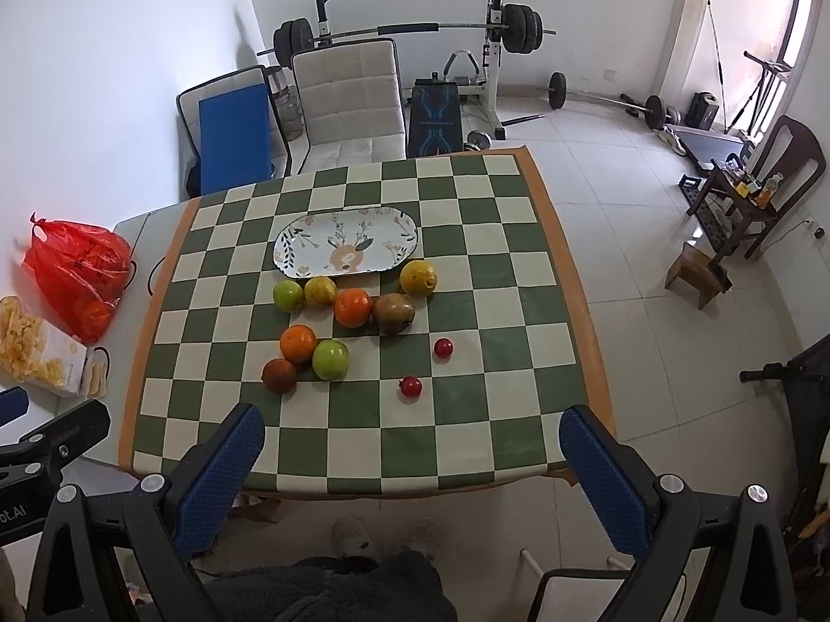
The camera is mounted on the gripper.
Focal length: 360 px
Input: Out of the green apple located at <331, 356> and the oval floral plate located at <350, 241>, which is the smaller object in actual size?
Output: The green apple.
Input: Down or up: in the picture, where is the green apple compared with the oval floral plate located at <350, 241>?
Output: Down.
